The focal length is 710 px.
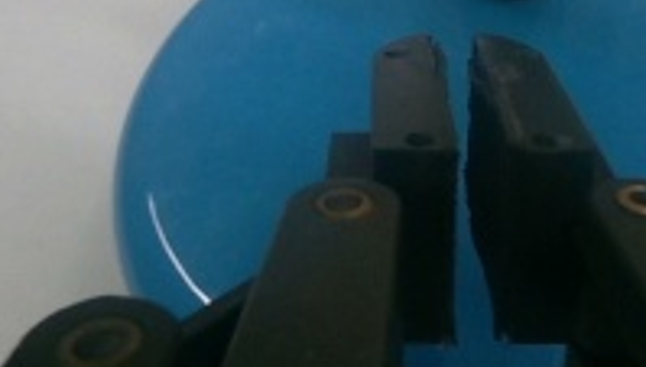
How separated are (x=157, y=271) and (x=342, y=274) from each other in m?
0.08

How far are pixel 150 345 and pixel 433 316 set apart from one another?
0.04 meters

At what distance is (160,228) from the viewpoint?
0.449 feet

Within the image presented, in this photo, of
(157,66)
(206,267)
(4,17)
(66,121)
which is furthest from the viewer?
(4,17)

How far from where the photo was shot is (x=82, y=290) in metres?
0.16

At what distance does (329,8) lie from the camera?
0.15 metres

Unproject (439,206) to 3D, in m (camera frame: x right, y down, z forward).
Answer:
(0.014, 0.003, 0.081)

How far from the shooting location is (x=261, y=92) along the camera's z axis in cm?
14.6

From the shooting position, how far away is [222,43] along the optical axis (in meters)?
0.15

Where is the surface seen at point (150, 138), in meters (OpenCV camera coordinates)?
(-0.034, -0.010, 0.147)

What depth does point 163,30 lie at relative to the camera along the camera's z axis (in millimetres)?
196

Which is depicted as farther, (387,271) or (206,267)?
(206,267)

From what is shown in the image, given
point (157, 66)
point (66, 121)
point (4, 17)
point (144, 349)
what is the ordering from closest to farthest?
1. point (144, 349)
2. point (157, 66)
3. point (66, 121)
4. point (4, 17)

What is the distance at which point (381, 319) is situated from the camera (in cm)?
6.0

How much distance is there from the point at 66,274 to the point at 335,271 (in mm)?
112

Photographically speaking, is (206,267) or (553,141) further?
(206,267)

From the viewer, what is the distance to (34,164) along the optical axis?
18.0cm

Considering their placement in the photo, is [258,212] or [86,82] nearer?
[258,212]

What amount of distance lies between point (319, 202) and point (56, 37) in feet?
0.49

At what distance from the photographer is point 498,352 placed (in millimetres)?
110

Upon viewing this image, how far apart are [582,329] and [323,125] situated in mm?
73

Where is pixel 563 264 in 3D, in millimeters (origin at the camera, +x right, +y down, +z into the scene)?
(27, 9, 79)
